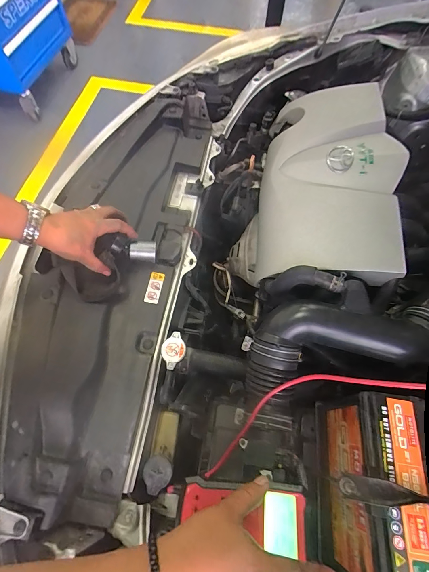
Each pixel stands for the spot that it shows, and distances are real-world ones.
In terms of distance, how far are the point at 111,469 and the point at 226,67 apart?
93.5cm

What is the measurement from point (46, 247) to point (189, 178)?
0.379 metres

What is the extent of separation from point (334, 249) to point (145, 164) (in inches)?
18.89

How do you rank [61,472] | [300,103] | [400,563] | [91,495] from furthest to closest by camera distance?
[300,103], [91,495], [61,472], [400,563]

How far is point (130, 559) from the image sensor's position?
0.241 metres

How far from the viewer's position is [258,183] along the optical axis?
2.288ft

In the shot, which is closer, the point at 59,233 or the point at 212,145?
the point at 59,233

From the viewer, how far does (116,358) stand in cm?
48.8

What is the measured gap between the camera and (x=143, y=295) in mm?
541

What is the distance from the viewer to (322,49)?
74.3cm

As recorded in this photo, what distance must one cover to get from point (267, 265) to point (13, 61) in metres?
2.126

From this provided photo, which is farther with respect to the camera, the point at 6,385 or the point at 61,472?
the point at 6,385

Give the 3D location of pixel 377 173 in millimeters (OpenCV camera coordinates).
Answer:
(282, -194, 491)

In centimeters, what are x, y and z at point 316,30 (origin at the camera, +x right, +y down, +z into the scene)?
(26.3, -65.9, 73.3)

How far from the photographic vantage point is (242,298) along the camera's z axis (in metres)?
0.788

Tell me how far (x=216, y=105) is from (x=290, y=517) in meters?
0.895

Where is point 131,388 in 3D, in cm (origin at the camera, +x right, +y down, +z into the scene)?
(-13.9, 17.2, 47.7)

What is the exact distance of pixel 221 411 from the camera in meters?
0.511

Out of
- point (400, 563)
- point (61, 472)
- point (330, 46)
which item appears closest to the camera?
point (400, 563)

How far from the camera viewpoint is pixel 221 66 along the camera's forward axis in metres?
0.755

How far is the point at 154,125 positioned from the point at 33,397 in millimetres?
650

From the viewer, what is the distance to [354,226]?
45.7cm
